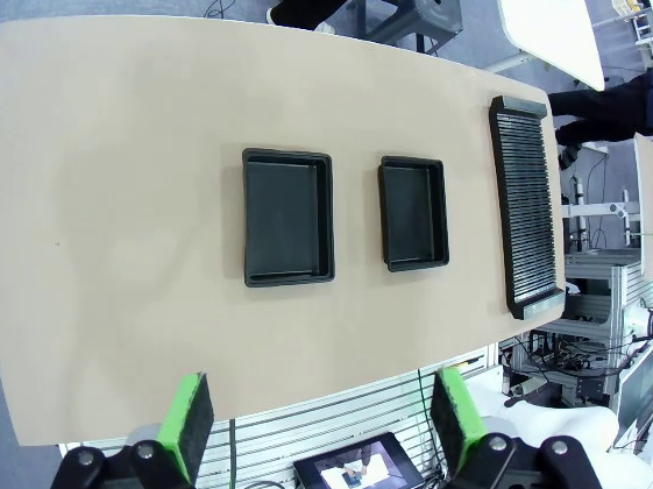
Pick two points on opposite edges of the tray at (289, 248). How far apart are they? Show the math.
Physical span ~ 12.7 cm
Opposite edges: (246, 218), (332, 217)
Span in pixels = sqrt((332 - 246)**2 + (218 - 217)**2) = 86 px
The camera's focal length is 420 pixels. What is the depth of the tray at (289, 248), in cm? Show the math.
Distance from the camera = focal length * physical span / span in pixels = 420 * 12.7 / 86 = 62.0 cm
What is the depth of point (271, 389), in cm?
61.1
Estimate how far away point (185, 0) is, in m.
1.32
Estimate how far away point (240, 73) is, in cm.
57.6
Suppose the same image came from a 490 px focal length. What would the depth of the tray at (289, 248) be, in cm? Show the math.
Distance from the camera = focal length * physical span / span in pixels = 490 * 12.7 / 86 = 72.4 cm
